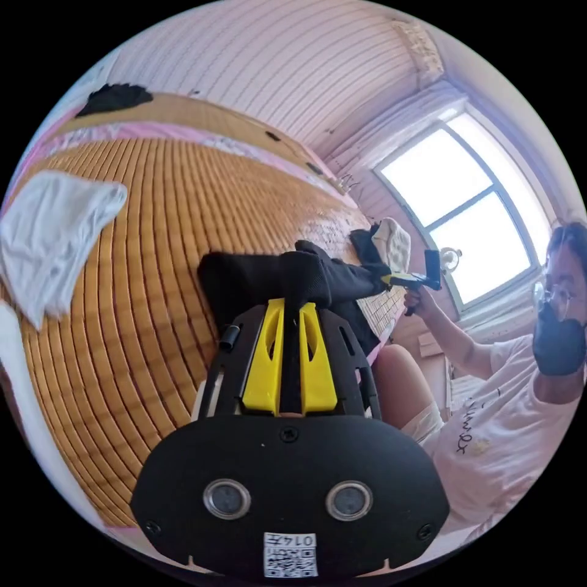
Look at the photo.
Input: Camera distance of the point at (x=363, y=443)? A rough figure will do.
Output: ~4 cm.
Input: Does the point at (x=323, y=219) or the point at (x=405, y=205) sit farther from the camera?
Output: The point at (x=405, y=205).
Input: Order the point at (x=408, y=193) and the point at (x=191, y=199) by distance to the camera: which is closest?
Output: The point at (x=191, y=199).
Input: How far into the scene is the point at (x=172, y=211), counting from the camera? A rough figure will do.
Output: ~23 cm.
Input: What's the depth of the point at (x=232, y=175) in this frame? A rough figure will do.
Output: ~39 cm.
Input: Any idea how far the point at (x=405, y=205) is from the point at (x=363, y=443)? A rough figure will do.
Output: ~203 cm.
